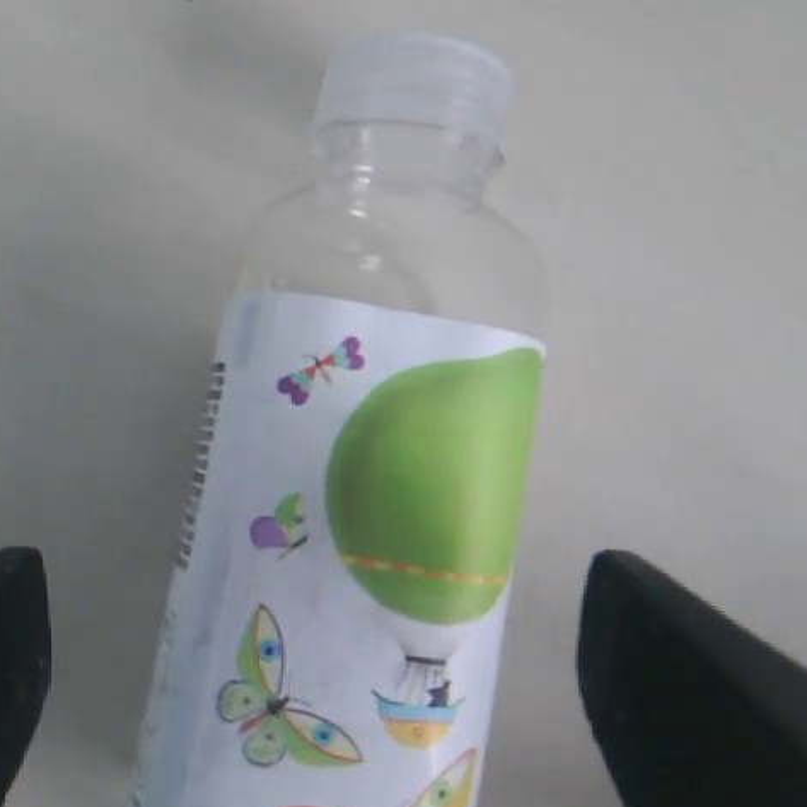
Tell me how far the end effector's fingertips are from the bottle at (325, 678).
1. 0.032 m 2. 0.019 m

2

